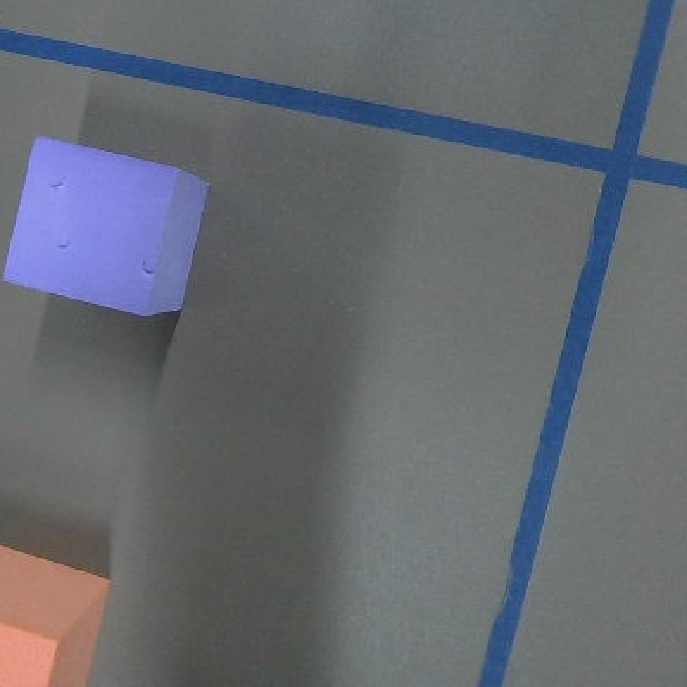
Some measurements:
Camera distance of the purple block, in m?
Approximately 0.315 metres
Find the true width of the purple block. Measure in m.
Approximately 0.079 metres
